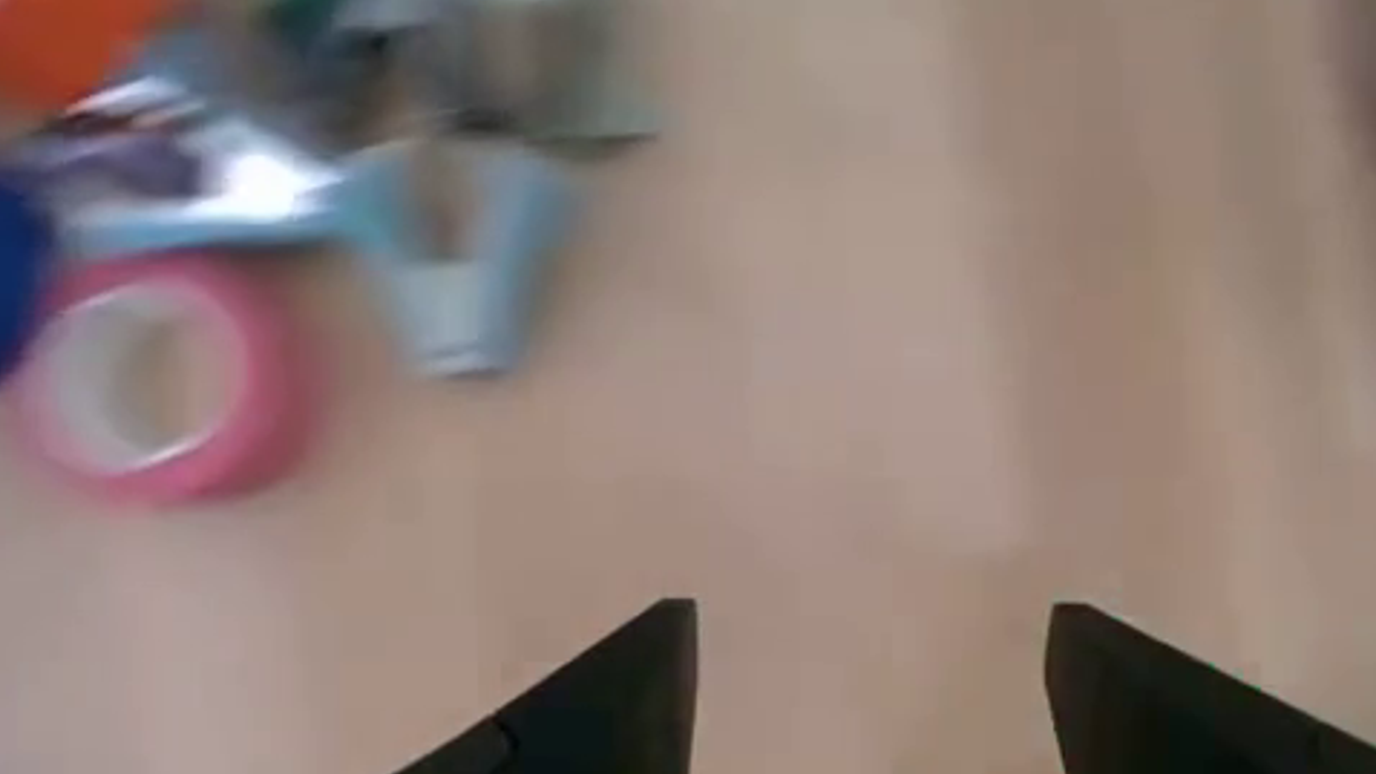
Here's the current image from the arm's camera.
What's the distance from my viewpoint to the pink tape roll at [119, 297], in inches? The pink tape roll at [119, 297] sits about 8.6 in away.
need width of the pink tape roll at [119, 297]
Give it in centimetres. Just about 6.4 cm.
